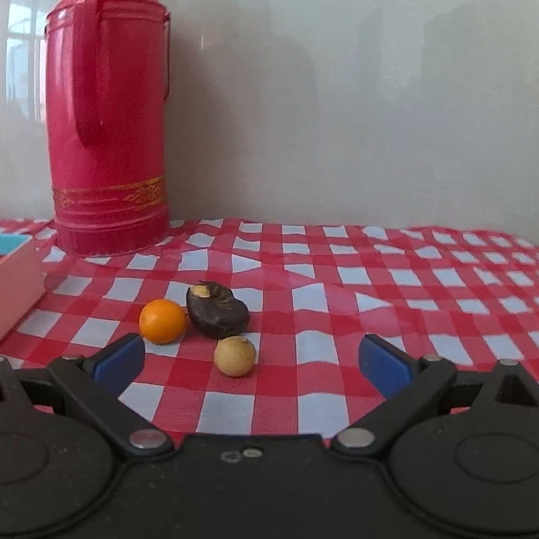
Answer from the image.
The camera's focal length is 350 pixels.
how wide the small orange at (163, 318) is in centimeters? Answer in JSON.
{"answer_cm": 3.2}
What's the depth to the small orange at (163, 318) in centimeters? Answer in JSON.
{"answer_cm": 22.7}
